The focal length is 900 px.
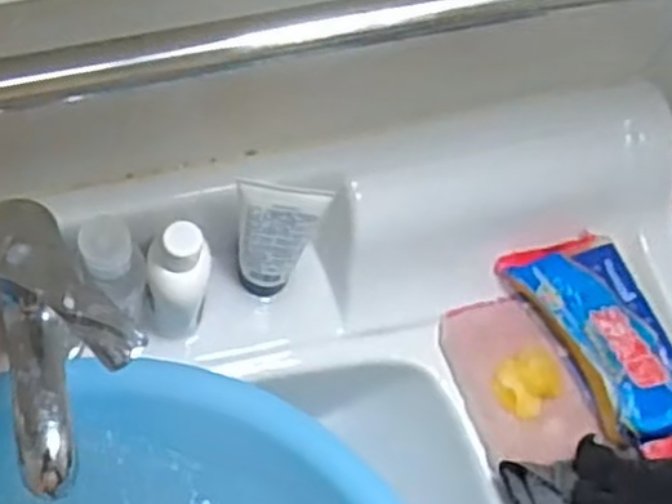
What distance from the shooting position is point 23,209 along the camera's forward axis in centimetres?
43.2

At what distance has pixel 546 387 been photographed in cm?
60.6

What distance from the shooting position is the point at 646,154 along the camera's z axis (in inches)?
24.69

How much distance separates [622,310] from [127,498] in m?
0.32

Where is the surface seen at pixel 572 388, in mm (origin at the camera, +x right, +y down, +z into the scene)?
(139, 83, 605)

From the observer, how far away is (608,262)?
610 millimetres

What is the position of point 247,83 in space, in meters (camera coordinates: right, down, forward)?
(-0.054, -0.102, 0.543)

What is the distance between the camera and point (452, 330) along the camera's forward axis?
61.8cm

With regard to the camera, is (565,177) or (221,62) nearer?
(221,62)

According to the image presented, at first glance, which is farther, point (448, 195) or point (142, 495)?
point (448, 195)

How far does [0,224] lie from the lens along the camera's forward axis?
42.7 centimetres

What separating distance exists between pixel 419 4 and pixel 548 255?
1.038ft

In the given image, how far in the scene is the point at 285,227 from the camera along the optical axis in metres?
0.52

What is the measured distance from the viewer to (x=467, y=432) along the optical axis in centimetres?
59.8

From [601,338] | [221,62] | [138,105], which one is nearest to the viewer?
[221,62]

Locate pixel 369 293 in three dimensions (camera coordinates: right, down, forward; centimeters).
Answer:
(1.9, 2.7, 61.2)

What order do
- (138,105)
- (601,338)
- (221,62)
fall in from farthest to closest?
1. (601,338)
2. (138,105)
3. (221,62)

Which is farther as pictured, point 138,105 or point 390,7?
point 138,105

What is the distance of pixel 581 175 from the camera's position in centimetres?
63.1

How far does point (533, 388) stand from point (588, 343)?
44 mm

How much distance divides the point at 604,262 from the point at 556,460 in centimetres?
12.5

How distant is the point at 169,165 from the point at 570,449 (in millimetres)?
296

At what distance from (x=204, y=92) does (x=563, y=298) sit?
0.831 feet
